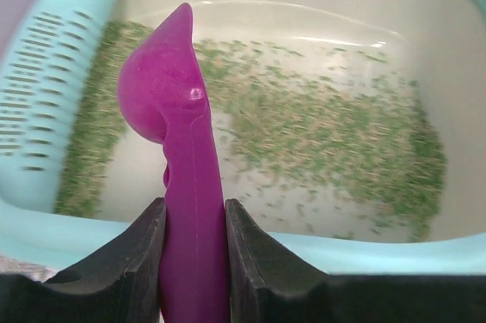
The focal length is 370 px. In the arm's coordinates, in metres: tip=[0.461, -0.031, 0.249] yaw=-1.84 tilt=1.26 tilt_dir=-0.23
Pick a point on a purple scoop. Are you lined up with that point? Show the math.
Purple scoop: at (162, 88)
Going straight down, the gripper lands at: (197, 206)
Offset right in the picture ≈ -0.019 m
Offset up in the picture ≈ 0.061 m
Picture right, in the arm's axes = (cos(yaw), sin(yaw)) = (cos(-1.84), sin(-1.84)) = (-0.266, -0.964)
Picture up, in the arm's axes = (-sin(yaw), cos(yaw)) = (0.964, -0.266)
Move = offset right × picture right + offset up × picture up = -0.019 × (-0.266, -0.964) + 0.061 × (0.964, -0.266) = (0.064, 0.002) m
Target = tip + move = (0.461, -0.031) + (0.064, 0.002) = (0.525, -0.029) m
Distance to move = √(0.064² + 0.002²) = 0.064 m
Lined up (within 0.02 m)? 0.064 ≥ 0.02, so no
